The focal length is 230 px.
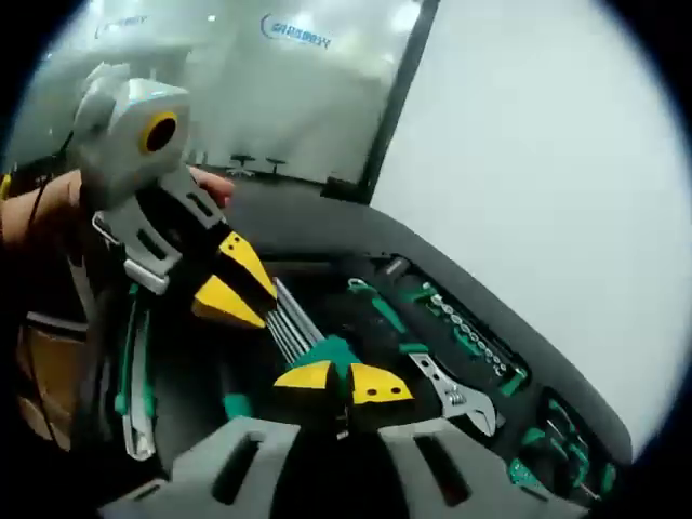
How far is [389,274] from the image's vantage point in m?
0.291

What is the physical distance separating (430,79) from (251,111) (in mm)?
628

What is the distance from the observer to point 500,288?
0.452 metres

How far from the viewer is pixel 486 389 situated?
14.6cm

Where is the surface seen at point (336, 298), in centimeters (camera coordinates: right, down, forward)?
(-0.7, 3.7, 21.0)

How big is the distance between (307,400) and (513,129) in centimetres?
66.0

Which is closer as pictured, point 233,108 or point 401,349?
point 401,349

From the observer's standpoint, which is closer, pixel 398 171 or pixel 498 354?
pixel 498 354

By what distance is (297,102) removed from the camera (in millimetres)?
617

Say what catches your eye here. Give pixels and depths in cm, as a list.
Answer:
- wrench (460,398): 13.4 cm
- hex keys (309,342): 14.9 cm

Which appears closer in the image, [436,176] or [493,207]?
[493,207]

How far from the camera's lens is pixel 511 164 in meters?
0.411

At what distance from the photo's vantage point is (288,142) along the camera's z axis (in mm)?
687

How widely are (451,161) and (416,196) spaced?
16.3 cm

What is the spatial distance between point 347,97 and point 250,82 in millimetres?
343

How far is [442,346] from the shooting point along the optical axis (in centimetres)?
19.0

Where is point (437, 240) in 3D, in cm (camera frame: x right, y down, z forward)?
(26.8, -5.3, 62.0)

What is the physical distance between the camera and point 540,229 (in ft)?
1.196
